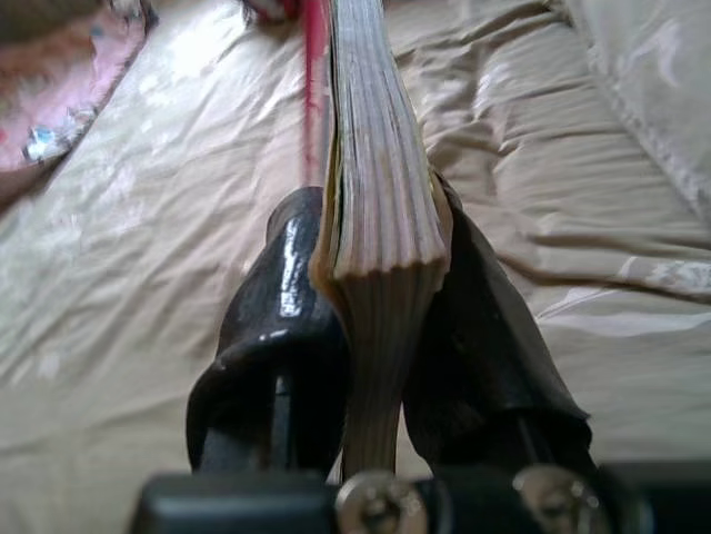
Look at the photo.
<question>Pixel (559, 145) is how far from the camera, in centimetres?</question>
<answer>41.8</answer>
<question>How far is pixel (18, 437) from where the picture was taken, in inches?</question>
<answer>16.8</answer>
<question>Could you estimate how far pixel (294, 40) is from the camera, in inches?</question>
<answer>30.4</answer>
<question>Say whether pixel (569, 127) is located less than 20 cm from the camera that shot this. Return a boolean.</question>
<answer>False</answer>
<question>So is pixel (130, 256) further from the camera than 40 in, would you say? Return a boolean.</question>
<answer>False</answer>
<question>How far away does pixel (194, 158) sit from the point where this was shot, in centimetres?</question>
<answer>65.1</answer>
